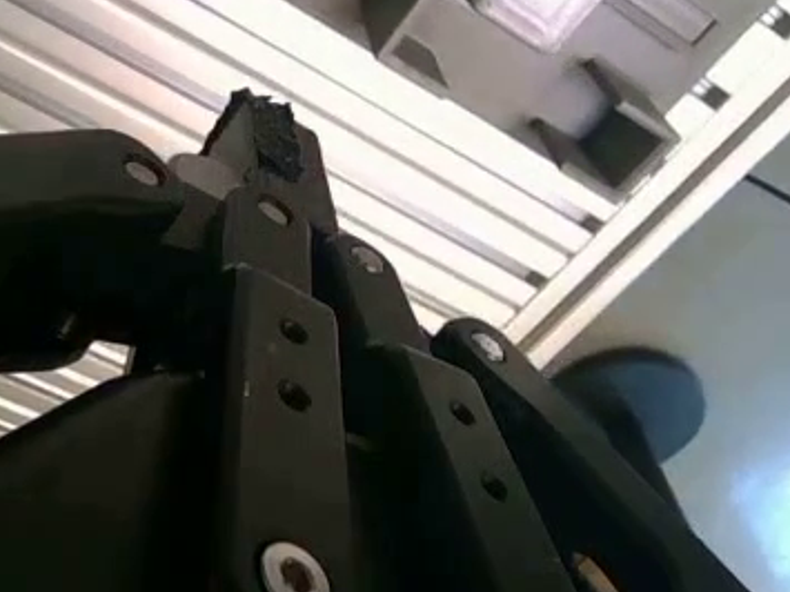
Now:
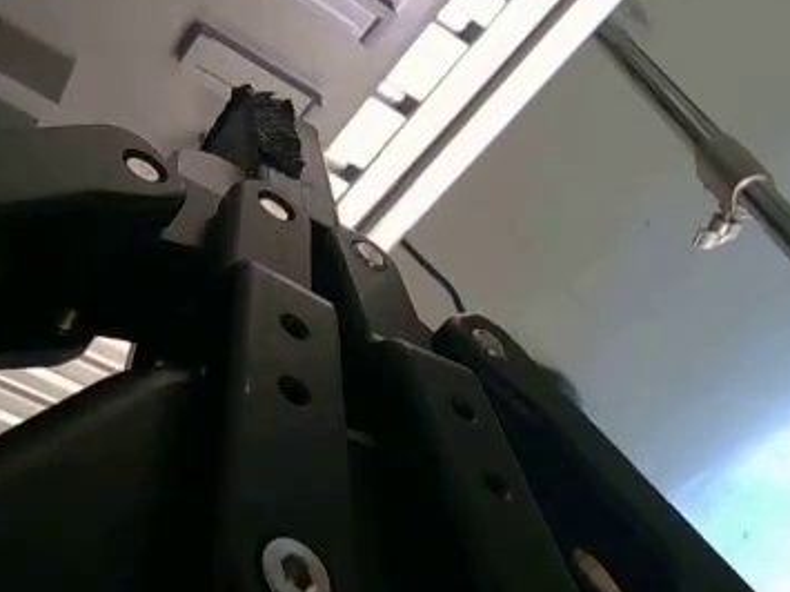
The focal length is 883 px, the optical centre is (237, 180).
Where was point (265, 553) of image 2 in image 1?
on the gripper
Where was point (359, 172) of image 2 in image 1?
[726, 97]
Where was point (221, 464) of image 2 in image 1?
on the gripper
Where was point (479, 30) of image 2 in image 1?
out of view
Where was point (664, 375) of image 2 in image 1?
[785, 356]
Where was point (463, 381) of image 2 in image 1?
on the gripper
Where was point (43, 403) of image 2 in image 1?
hidden
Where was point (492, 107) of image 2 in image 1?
out of view
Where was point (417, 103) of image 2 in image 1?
out of view
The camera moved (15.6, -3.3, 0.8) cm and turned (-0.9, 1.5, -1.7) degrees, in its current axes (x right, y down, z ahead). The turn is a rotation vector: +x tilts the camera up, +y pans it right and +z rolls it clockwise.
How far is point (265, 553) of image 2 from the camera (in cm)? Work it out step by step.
Match in image 1: it moves with the camera, so can't triangulate
Estimated depth ≈ 6.3 cm
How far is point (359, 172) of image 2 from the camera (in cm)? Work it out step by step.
Match in image 1: (726, 97)
Lens distortion: small
Corrected for the turn = (726, 97) rotated by (0.9, -1.5, 1.7) degrees = (699, 98)
Shift in x = 699 − 359 = 340 px
Pixels from centre = 699 − 237 = 462 px
Depth = (focal length × move right − pixels from centre × move ahead) ÷ shift = (883 × 15.6 − 462 × 0.8) ÷ 340 = (13774.8 − 369.6) ÷ 340 = 13405.2 ÷ 340 = 39.4 cm
